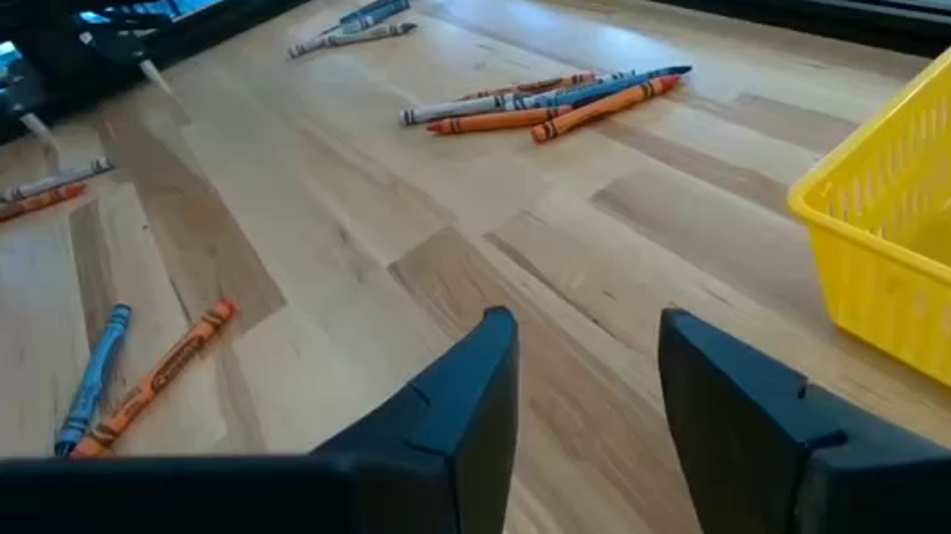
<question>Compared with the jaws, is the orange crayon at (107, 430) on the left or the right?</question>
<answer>It's left for the orange crayon at (107, 430).</answer>
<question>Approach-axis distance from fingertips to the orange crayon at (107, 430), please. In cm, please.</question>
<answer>About 9.8 centimetres along the axis.</answer>
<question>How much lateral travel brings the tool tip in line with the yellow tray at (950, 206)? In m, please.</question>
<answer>About 0.145 metres to the right, I think.</answer>
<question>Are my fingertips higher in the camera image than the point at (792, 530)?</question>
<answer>Yes.</answer>
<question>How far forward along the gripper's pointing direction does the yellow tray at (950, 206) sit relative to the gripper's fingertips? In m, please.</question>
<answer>About 0.116 metres, forward only.</answer>
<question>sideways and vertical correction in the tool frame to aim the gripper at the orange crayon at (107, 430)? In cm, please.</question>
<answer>It's 19.0 centimetres to the left and 10.4 centimetres down.</answer>
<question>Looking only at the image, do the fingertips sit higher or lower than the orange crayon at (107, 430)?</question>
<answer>In the image, the fingertips appear higher than the orange crayon at (107, 430).</answer>
